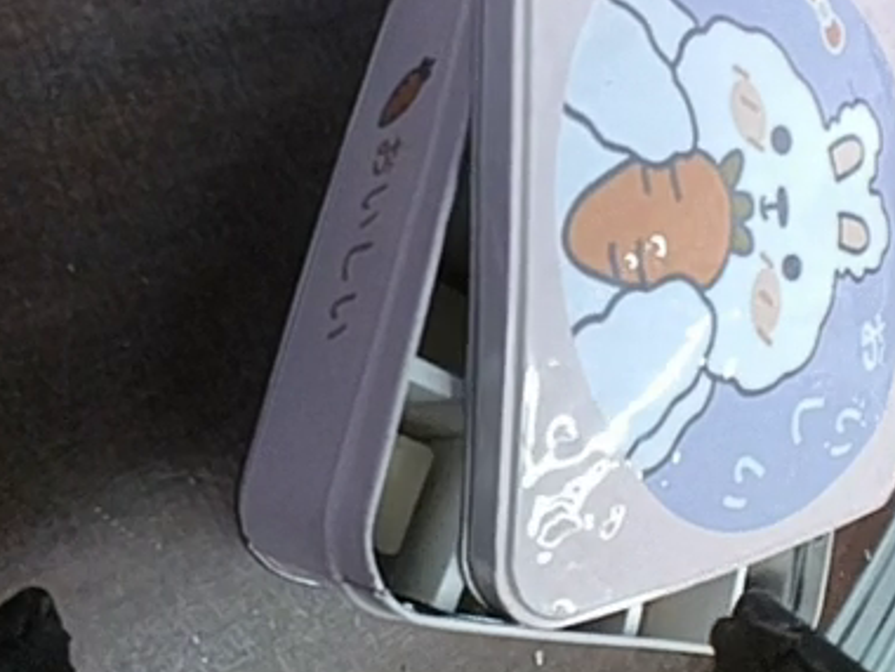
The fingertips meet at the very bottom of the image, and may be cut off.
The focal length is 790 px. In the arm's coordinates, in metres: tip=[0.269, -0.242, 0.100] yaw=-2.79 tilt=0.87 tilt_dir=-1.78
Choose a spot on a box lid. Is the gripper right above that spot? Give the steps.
Box lid: at (698, 128)
Spot straight below the gripper: (179, 556)
Offset right in the picture ≈ 0.086 m
Offset up in the picture ≈ 0.095 m
Picture right, in the arm's axes = (cos(yaw), sin(yaw)) = (cos(-2.79), sin(-2.79)) = (-0.939, -0.344)
Picture up, in the arm's axes = (-sin(yaw), cos(yaw)) = (0.344, -0.939)
Move = offset right * picture right + offset up * picture up = 0.086 * (-0.939, -0.344) + 0.095 * (0.344, -0.939) = (-0.048, -0.119) m
Goal = tip + move = (0.269, -0.242) + (-0.048, -0.119) = (0.221, -0.361) m
Length of the move = sqrt((-0.048)^2 + (-0.119)^2) = 0.128 m
Lined up (within 0.02 m)? 0.128 >= 0.02, so no
